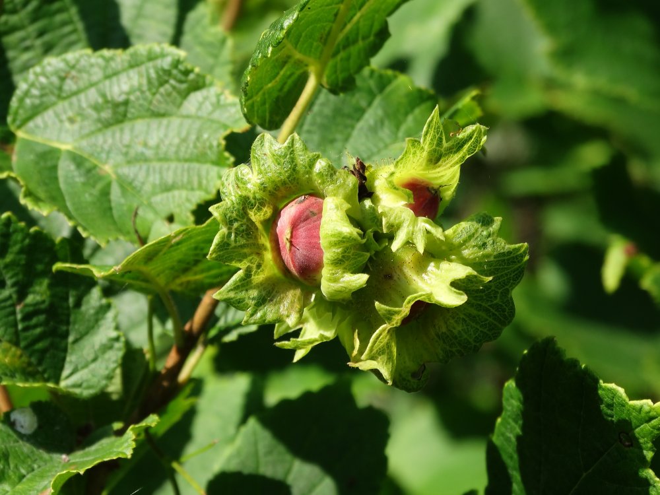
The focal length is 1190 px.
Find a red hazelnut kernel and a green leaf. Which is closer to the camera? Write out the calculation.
Red hazelnut kernel: pixel (301, 237), depth ≈ 20.4 cm
Green leaf: pixel (120, 138), depth ≈ 24.8 cm
Depths: 20.4 < 24.8
Closer: red hazelnut kernel
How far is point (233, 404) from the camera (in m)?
0.308
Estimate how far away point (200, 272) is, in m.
0.231
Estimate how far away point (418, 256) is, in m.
0.203
